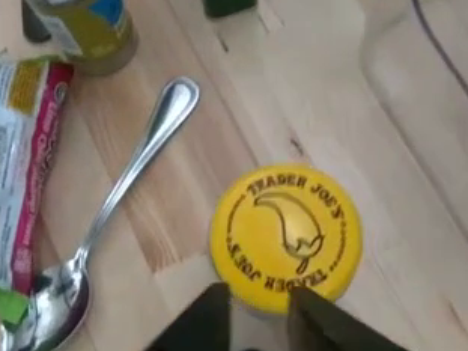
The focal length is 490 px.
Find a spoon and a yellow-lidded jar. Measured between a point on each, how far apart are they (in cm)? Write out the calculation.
Spoon: pixel (50, 324), depth ≈ 24.4 cm
Yellow-lidded jar: pixel (286, 226), depth ≈ 15.8 cm
Offset across the image ≈ 11.7 cm
Depth offset = 24.4 − 15.8 = 8.6 cm
Straight-line distance = √(offset across the image² + depth offset²) = √(11.7² + 8.6²) = 14.5 cm
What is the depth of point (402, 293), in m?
0.25
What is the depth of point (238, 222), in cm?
16.0
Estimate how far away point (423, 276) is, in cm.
25.1
